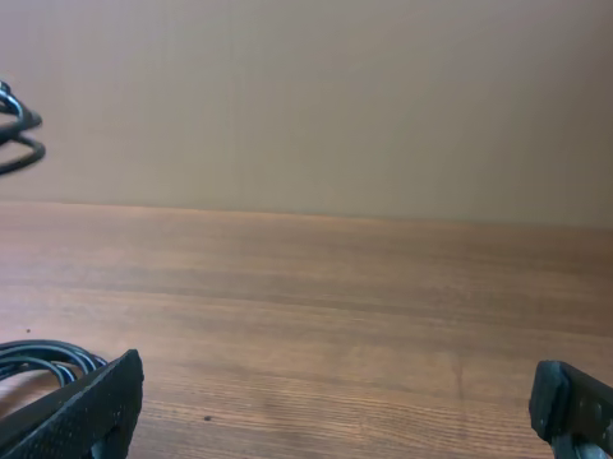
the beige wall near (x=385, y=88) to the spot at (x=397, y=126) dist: 0.05 meters
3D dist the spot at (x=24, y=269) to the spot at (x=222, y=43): 0.37 meters
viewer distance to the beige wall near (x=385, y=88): 0.55 meters
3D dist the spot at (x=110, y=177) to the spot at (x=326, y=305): 0.45 meters
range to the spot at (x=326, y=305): 0.43 meters
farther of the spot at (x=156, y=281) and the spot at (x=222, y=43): the spot at (x=222, y=43)
